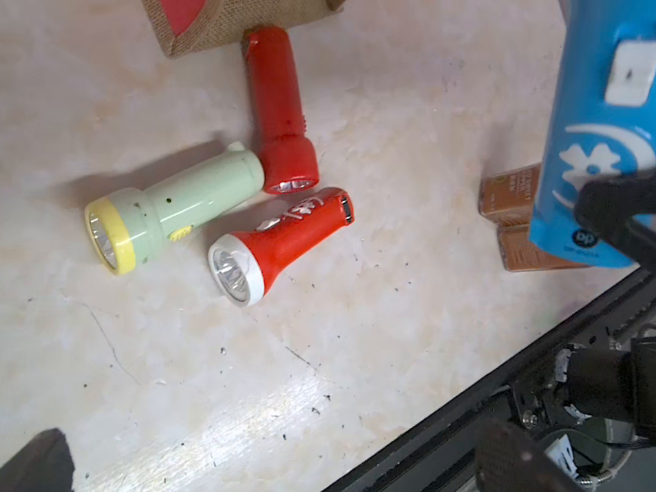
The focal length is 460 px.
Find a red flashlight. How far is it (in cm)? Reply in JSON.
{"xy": [249, 258], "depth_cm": 29.9}
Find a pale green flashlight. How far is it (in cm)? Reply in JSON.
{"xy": [135, 220], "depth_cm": 26.9}
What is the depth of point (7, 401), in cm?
26.1
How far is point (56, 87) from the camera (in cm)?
30.4
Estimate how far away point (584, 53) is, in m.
0.14
